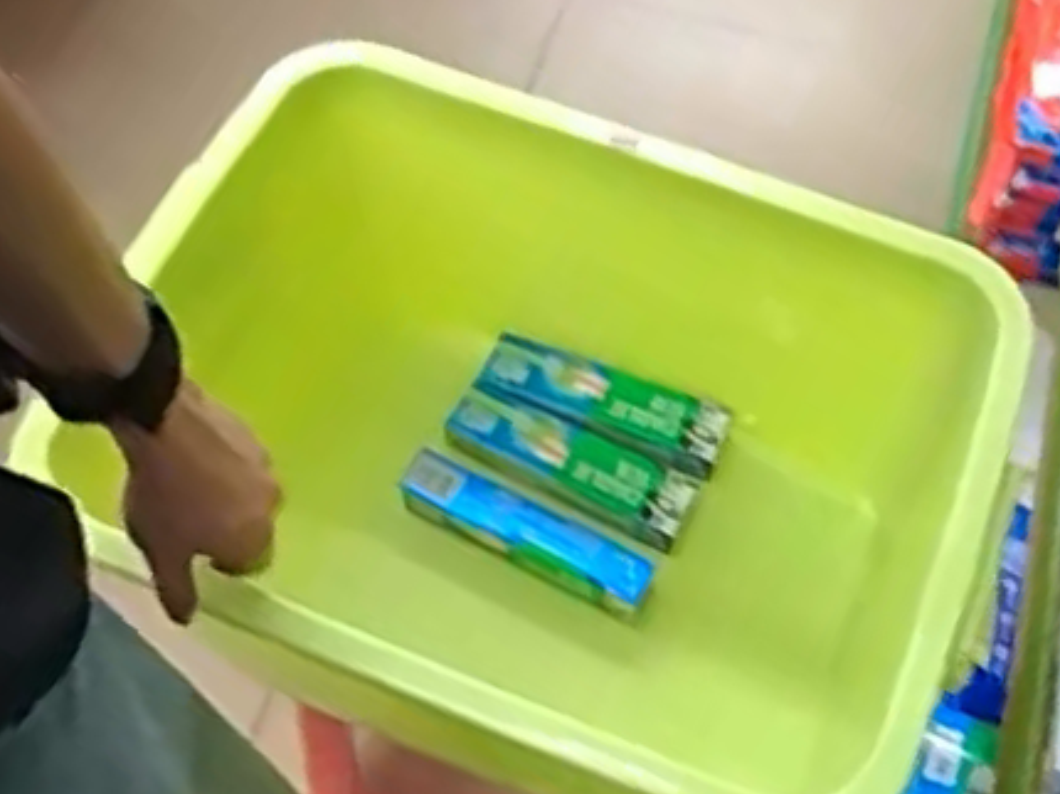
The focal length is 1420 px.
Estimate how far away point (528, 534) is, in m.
0.975
